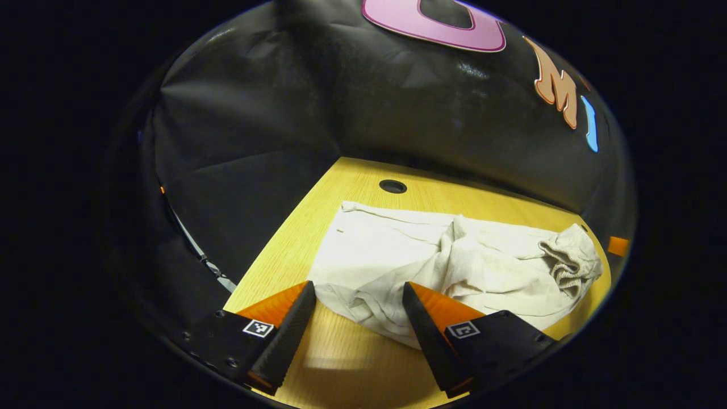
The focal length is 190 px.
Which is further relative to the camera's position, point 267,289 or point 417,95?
point 417,95

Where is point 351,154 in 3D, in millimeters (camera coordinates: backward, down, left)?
(-425, -147, 31)

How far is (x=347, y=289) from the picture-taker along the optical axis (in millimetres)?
150

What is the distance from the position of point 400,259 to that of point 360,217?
0.092 metres

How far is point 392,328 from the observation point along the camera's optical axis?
115mm

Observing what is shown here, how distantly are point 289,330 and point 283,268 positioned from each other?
0.098 meters

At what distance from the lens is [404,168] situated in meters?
0.438

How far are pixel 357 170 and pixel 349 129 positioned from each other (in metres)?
0.107

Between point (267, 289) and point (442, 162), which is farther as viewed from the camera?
point (442, 162)

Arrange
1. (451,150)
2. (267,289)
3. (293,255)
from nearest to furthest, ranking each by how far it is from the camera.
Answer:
(267,289) < (293,255) < (451,150)

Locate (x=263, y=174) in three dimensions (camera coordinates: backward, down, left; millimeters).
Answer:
(-370, -86, 232)

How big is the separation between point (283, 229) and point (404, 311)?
0.179 m

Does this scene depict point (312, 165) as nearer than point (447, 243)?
No

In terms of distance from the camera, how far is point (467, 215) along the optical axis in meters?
0.299

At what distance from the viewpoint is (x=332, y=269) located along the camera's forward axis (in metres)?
0.172

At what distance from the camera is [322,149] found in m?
0.400

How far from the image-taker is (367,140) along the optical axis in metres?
0.370

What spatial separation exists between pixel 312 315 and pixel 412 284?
90 millimetres

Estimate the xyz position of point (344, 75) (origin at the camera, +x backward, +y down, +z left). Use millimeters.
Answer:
(-243, -270, 35)

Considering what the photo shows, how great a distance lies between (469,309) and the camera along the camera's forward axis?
8.4 centimetres

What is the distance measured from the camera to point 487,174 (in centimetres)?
37.1

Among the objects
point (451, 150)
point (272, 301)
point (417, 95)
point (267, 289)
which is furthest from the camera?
point (451, 150)

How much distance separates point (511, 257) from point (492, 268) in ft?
0.137
